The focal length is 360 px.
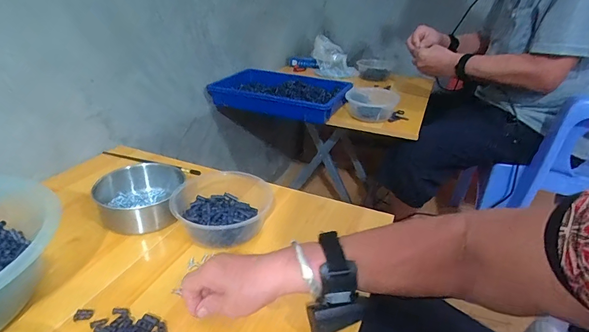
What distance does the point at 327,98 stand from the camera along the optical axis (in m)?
0.90

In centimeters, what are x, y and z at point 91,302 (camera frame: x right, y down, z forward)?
(-22.8, 15.3, 40.0)

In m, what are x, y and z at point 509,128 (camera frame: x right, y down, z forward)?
(0.476, -0.082, 0.788)

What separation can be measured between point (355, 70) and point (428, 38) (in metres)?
0.28

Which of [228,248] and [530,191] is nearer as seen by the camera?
[228,248]

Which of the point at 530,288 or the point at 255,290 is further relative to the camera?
the point at 255,290

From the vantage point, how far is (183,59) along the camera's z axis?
0.84 meters

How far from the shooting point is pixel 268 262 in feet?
1.17

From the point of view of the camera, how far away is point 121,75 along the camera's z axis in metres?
0.70

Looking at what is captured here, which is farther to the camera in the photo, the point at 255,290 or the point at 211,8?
the point at 211,8

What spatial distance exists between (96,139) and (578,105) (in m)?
0.96

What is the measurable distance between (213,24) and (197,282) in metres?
0.71

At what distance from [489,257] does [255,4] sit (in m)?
0.97

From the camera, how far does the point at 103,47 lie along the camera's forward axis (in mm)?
657

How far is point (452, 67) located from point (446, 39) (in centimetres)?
9.6

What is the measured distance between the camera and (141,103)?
76.4 centimetres

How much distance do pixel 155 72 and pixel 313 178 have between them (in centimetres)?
81.2

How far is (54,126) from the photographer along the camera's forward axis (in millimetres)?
606

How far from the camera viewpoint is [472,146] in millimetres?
815

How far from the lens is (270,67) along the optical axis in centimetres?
125.8

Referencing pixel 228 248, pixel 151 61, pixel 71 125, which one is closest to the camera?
pixel 228 248

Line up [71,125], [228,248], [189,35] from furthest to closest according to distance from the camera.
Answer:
[189,35] > [71,125] > [228,248]

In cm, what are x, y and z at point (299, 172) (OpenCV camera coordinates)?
(2.2, 2.6, 144.0)
